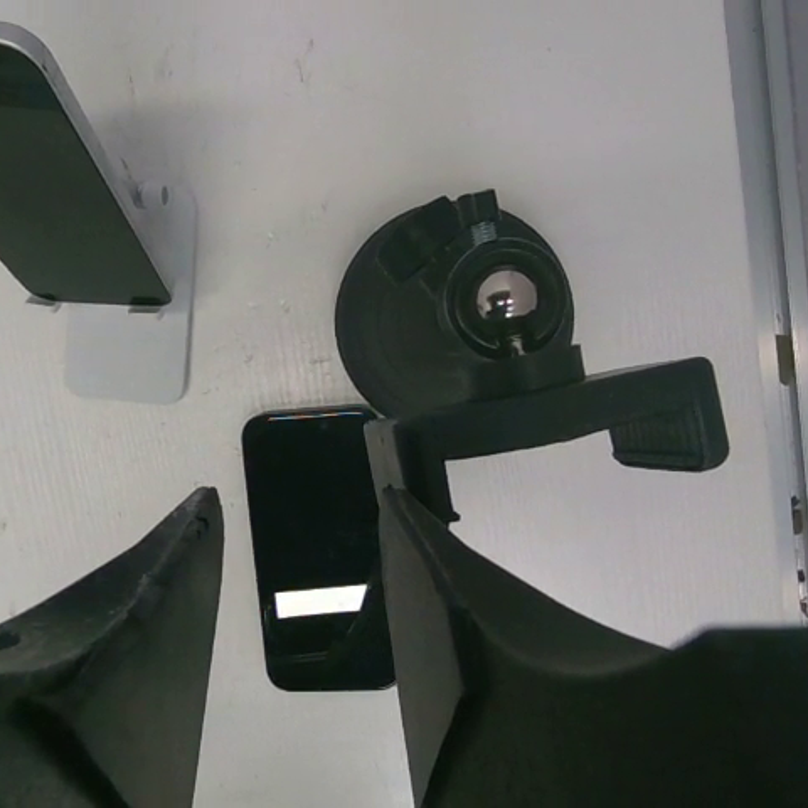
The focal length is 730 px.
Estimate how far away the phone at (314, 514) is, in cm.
38.1
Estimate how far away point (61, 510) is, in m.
0.398
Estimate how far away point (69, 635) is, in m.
0.074
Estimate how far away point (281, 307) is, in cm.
36.9
